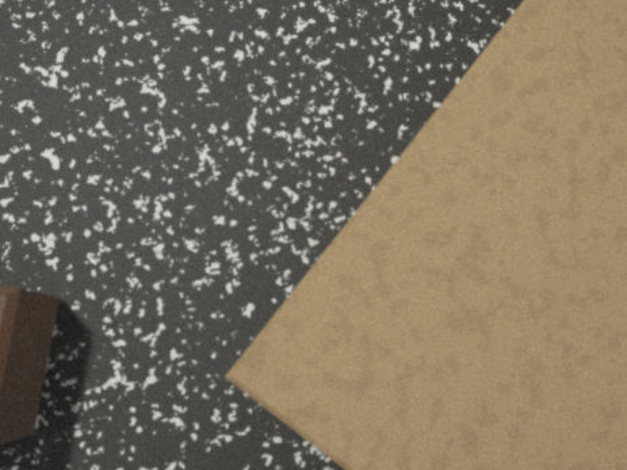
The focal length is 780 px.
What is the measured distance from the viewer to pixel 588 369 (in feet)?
0.382

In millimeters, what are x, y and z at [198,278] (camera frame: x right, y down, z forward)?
(-20, 8, 144)

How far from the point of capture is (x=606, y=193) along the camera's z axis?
121mm

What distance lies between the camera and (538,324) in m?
0.117

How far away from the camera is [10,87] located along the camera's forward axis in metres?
0.147

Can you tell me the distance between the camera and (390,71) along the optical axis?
5.93 inches

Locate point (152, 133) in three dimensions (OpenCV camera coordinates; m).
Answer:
(-0.029, -0.019, 0.147)

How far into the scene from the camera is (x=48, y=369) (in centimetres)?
14.1

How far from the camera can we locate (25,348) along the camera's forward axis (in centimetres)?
12.7

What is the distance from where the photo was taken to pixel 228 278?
144mm

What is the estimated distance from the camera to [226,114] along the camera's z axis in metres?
0.148
